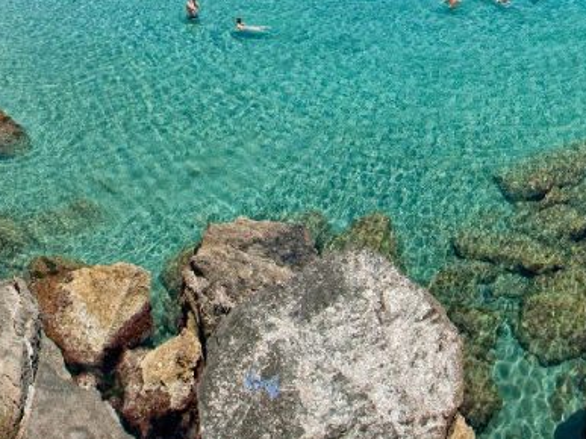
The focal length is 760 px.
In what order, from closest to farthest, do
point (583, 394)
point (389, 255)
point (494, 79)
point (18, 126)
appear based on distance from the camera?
point (583, 394), point (389, 255), point (18, 126), point (494, 79)

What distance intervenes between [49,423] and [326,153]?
13.9 m

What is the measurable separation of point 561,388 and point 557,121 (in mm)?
12440

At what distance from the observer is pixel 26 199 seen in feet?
63.5

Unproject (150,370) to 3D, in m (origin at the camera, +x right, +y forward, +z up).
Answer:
(-2.64, 13.94, -2.71)

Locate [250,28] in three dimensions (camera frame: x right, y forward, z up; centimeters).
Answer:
(-195, 3357, 858)

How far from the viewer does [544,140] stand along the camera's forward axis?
24192mm

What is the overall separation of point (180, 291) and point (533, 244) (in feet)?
26.9

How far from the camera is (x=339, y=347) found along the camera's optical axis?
1251 cm

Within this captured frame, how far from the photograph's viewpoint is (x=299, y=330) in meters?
12.7

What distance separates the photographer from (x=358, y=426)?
11.7 meters

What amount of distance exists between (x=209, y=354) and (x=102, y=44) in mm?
21125

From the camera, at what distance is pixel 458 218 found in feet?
65.1

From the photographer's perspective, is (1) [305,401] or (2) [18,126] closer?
(1) [305,401]

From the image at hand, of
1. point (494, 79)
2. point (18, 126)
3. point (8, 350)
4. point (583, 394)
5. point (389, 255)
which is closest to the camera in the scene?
point (8, 350)

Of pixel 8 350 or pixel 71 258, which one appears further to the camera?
pixel 71 258

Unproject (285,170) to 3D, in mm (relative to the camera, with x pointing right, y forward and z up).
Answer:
(-302, 21458, 1407)

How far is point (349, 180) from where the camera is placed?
69.4 ft

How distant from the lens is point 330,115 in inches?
988

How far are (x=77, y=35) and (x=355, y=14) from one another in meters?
13.6

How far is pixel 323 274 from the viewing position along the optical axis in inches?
532

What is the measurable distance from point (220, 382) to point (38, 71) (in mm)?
19022
